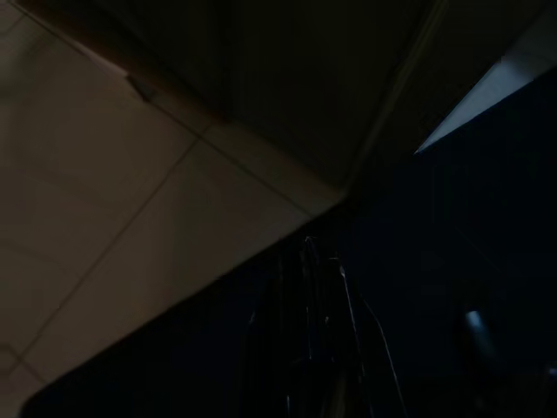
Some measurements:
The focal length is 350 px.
Q1. What's the depth of pixel (x=70, y=147) in this frame in cm?
A1. 81.4

Q2. Pixel (x=45, y=353): less than 160 cm from camera?
A2. yes

Q3. Is the separation between pixel (x=251, y=144) and the camera under 200 cm?
A3. yes

Q4. At what distance from the camera does pixel (x=320, y=295) appear in cm?
A4. 7.8

Q5. Is the camera more than 40 cm away from pixel (x=297, y=228)?
A5. yes

Q6. How far off is pixel (x=149, y=135) from whoever took this picture in cm?
A6. 80.0

